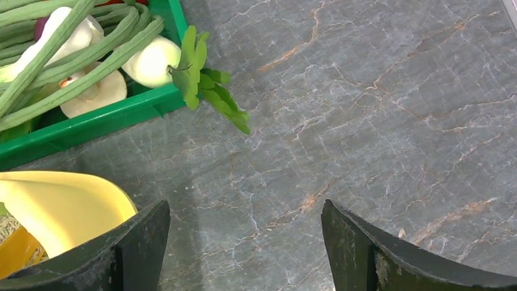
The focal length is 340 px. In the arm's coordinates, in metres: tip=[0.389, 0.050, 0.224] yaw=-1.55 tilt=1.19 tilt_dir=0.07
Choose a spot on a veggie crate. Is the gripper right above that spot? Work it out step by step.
Veggie crate: pixel (57, 133)
Going straight down, the gripper lands at: (273, 245)
Error right in the image ≈ -0.216 m
Error up in the image ≈ 0.114 m
Image right, in the arm's axes = (cos(yaw), sin(yaw)) = (cos(-1.55), sin(-1.55)) = (0.021, -1.000)
Image up, in the arm's axes = (-sin(yaw), cos(yaw)) = (1.000, 0.021)
Move = error right · image right + error up · image up = -0.216 · (0.021, -1.000) + 0.114 · (1.000, 0.021) = (0.109, 0.218) m
Target = tip + move = (0.389, 0.050) + (0.109, 0.218) = (0.498, 0.268) m
Length of the move = √(0.109² + 0.218²) = 0.244 m
Lined up (within 0.02 m)? 0.244 ≥ 0.02, so no
